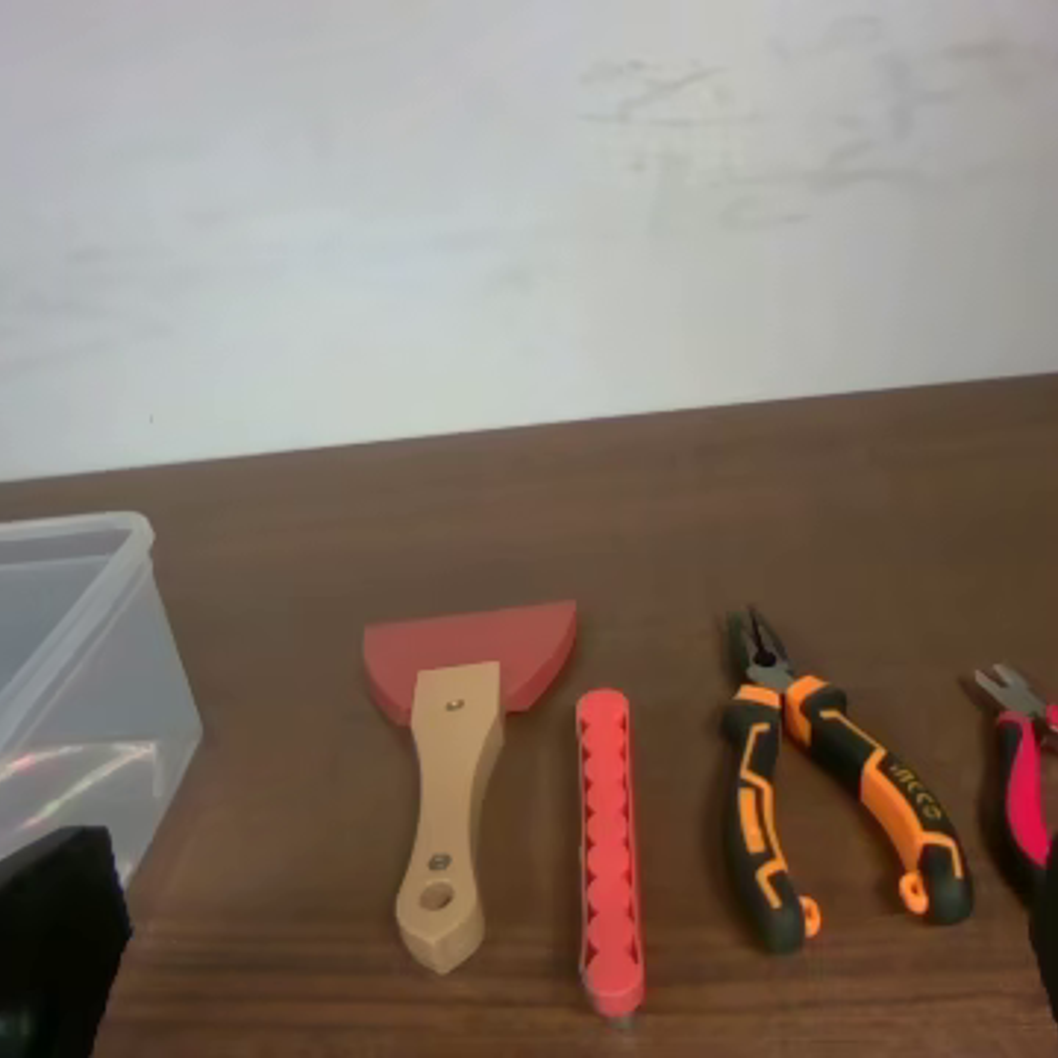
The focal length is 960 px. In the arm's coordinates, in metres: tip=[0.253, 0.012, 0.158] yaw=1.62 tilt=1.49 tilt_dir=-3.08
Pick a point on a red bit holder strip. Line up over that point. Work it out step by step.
Red bit holder strip: at (612, 877)
Spot straight below the gripper: below the image
Offset right in the image: about -0.008 m
Offset up in the image: about 0.130 m
Image right, in the arm's axes = (cos(yaw), sin(yaw)) = (cos(1.62), sin(1.62)) = (-0.049, 0.999)
Image up, in the arm's axes = (-sin(yaw), cos(yaw)) = (-0.999, -0.049)
Move = offset right * image right + offset up * image up = -0.008 * (-0.049, 0.999) + 0.130 * (-0.999, -0.049) = (-0.129, -0.014) m
Goal = tip + move = (0.253, 0.012) + (-0.129, -0.014) = (0.124, -0.002) m
Distance to move = sqrt((-0.129)^2 + (-0.014)^2) = 0.130 m
Lined up already (within 0.02 m)? 0.130 >= 0.02, so no
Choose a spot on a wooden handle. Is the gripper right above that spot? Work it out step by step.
Wooden handle: at (454, 692)
Spot straight below the gripper: below the image
Offset right in the image: about -0.067 m
Offset up in the image: about 0.229 m
Image right, in the arm's axes = (cos(yaw), sin(yaw)) = (cos(1.62), sin(1.62)) = (-0.049, 0.999)
Image up, in the arm's axes = (-sin(yaw), cos(yaw)) = (-0.999, -0.049)
Move = offset right * image right + offset up * image up = -0.067 * (-0.049, 0.999) + 0.229 * (-0.999, -0.049) = (-0.225, -0.078) m
Goal = tip + move = (0.253, 0.012) + (-0.225, -0.078) = (0.028, -0.066) m
Distance to move = sqrt((-0.225)^2 + (-0.078)^2) = 0.238 m
Lined up (within 0.02 m)? 0.238 >= 0.02, so no
